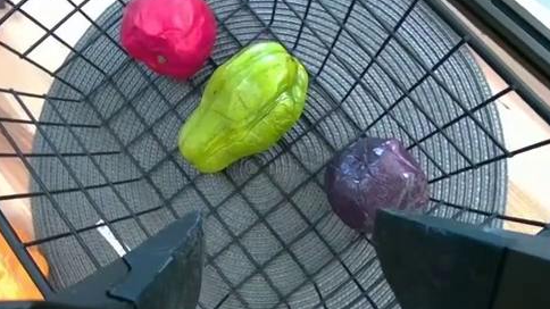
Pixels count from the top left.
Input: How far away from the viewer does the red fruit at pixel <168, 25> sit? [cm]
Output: 24.7 centimetres
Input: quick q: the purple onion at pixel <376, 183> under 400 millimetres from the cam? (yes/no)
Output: yes
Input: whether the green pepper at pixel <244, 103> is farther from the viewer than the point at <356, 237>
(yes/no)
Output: no
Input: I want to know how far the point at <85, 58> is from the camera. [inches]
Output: 11.4 inches
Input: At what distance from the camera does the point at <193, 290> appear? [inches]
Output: 3.5 inches
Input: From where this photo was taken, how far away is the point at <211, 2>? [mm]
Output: 312 millimetres
